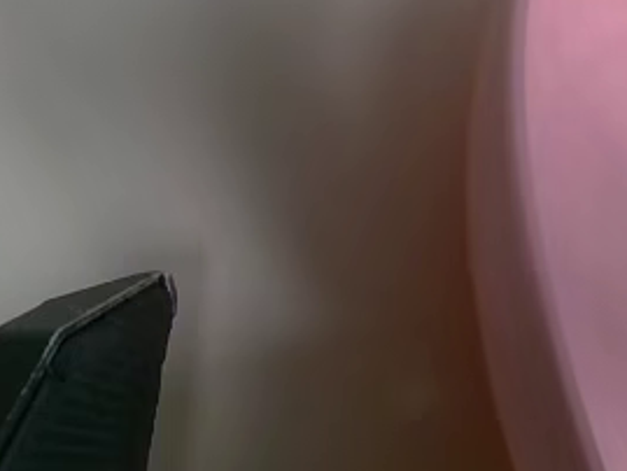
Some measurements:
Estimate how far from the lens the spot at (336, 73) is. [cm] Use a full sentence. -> In this image, the depth of the spot at (336, 73) is roughly 14.6 centimeters.
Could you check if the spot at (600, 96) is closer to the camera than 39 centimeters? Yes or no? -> Yes.
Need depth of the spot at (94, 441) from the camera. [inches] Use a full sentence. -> The spot at (94, 441) sits 3.2 inches from the camera.
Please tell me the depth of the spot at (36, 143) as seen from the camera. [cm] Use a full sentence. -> From the lens, the spot at (36, 143) is about 12.3 centimeters away.
